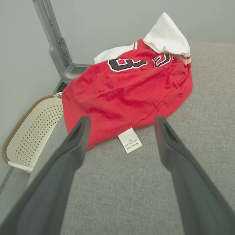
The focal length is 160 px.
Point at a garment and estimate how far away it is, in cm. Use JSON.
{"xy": [126, 91], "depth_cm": 26.5}
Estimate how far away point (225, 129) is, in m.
0.237
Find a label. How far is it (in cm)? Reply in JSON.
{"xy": [130, 140], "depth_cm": 24.0}
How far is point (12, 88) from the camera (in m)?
0.535
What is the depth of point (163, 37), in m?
0.355
